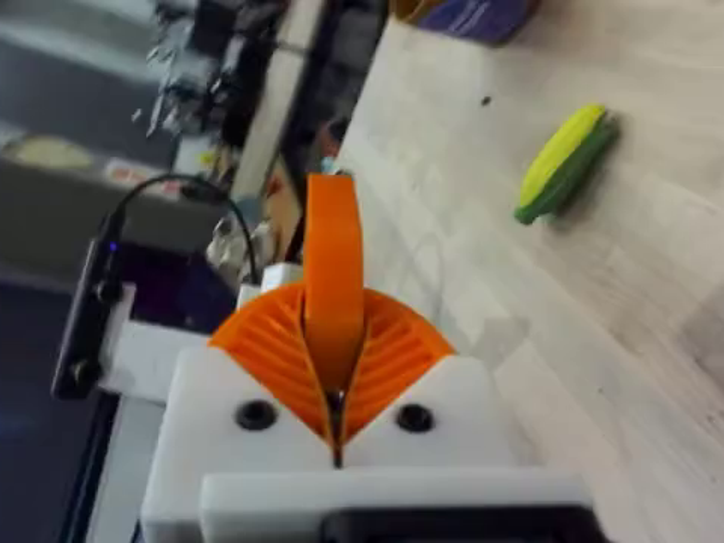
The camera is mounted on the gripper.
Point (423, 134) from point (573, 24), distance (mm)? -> The distance is about 233 mm.
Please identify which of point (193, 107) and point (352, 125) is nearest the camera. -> Point (352, 125) is closer to the camera.
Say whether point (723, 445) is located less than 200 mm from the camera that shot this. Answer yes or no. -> no
